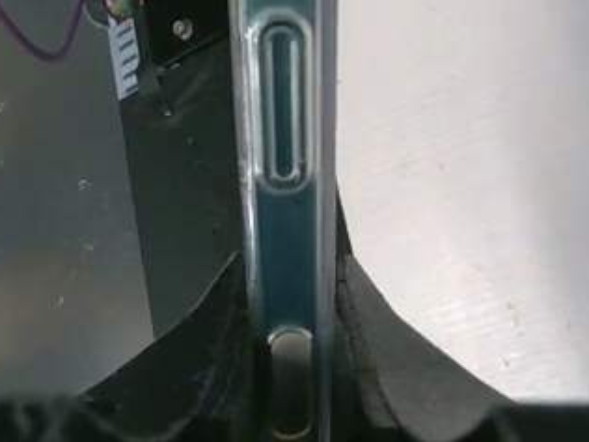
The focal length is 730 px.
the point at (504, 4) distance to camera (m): 0.36
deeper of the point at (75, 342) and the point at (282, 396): point at (75, 342)
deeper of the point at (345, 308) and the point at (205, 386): point at (345, 308)
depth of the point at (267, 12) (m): 0.07
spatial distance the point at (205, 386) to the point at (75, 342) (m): 0.49
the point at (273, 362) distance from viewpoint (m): 0.10
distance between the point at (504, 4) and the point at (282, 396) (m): 0.31
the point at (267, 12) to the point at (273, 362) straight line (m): 0.05
